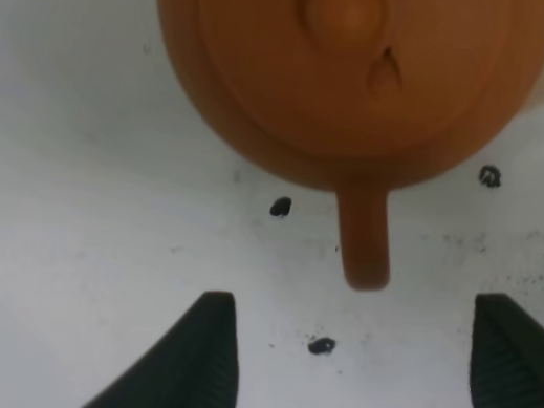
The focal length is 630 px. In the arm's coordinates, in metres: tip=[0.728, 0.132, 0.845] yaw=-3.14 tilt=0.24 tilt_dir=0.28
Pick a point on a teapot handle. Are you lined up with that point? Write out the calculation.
Teapot handle: at (364, 240)
Where the gripper would land: (376, 253)
Gap right in the picture ≈ -0.003 m
Gap up in the picture ≈ 0.003 m
Picture right, in the arm's axes = (cos(yaw), sin(yaw)) = (cos(-3.14), sin(-3.14)) = (-1.000, -0.002)
Picture up, in the arm's axes = (-sin(yaw), cos(yaw)) = (0.002, -1.000)
Move = gap right × picture right + gap up × picture up = -0.003 × (-1.000, -0.002) + 0.003 × (0.002, -1.000) = (0.003, -0.003) m
Goal = tip + move = (0.728, 0.132) + (0.003, -0.003) = (0.731, 0.129) m
Distance to move = √(0.003² + (-0.003)²) = 0.004 m
Lined up (within 0.02 m)? 0.004 < 0.02, so yes
